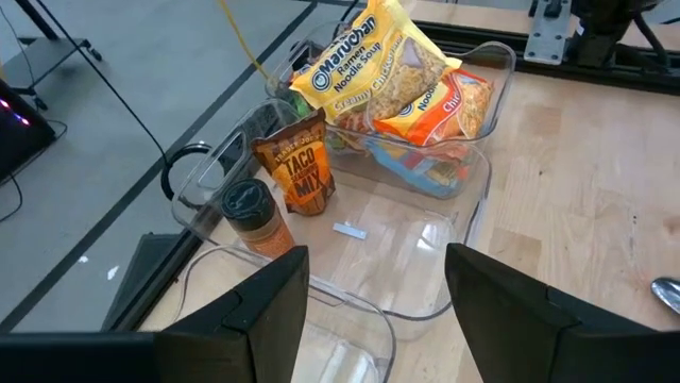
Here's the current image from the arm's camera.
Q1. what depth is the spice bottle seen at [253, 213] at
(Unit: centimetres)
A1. 29.0cm

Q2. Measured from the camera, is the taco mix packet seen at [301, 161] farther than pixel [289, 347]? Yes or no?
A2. Yes

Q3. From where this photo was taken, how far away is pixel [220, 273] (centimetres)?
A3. 37.5cm

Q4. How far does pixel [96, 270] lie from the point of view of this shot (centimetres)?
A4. 136.6cm

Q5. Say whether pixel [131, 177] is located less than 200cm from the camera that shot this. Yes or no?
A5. Yes

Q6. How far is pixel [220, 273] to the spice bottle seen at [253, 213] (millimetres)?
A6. 125mm

